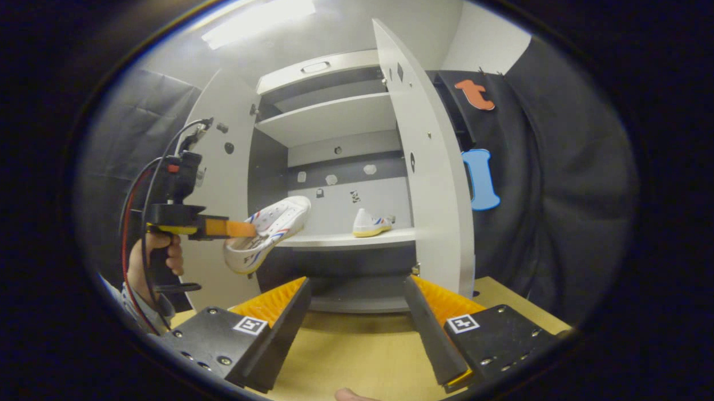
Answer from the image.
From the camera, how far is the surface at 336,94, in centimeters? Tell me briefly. Seen from the camera, the surface at 336,94 lies at a depth of 64cm.
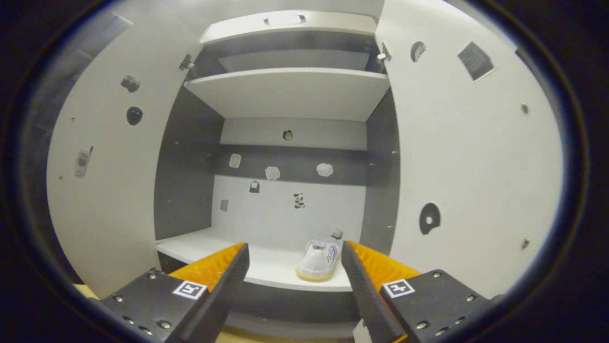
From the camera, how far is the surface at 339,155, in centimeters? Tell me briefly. Seen from the camera, the surface at 339,155 lies at a depth of 57cm.
